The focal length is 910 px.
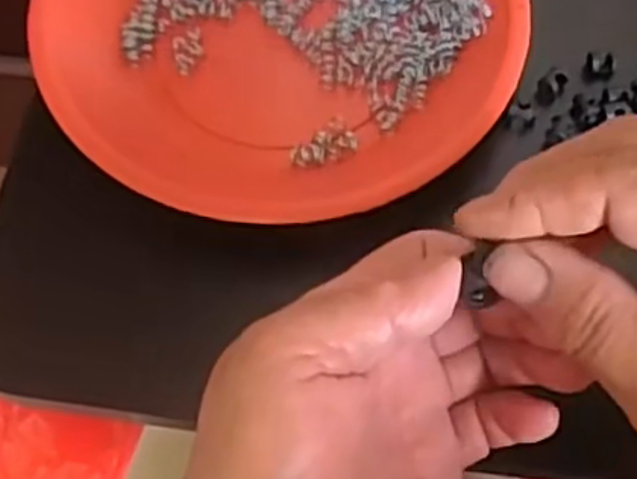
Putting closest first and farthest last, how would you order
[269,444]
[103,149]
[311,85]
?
[269,444], [103,149], [311,85]

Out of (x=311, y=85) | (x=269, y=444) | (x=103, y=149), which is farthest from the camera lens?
(x=311, y=85)

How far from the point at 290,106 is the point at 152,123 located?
5.7 cm

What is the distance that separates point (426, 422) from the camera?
27.1 cm

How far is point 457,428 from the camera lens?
281 mm

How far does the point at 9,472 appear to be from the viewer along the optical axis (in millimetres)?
857

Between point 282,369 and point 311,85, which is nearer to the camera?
point 282,369

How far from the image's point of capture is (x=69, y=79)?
0.356 meters

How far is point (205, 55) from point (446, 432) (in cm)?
19.1

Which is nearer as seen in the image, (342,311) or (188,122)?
(342,311)

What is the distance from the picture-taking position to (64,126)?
341mm

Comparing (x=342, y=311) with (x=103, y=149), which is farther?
(x=103, y=149)

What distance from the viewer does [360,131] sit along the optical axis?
36.4cm

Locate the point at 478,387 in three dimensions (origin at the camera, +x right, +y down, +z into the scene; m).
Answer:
(0.050, 0.046, 0.283)

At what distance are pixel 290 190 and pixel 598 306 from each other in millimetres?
158

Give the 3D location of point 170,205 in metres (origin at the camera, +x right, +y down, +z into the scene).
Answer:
(-0.055, -0.013, 0.339)

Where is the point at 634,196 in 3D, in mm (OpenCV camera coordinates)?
(74, -10, 211)

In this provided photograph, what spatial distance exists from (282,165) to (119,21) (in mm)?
97

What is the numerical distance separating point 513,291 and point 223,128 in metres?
0.169

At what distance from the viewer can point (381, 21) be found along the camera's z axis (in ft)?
1.255

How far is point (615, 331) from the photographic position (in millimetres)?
218

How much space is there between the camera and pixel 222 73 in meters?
0.377
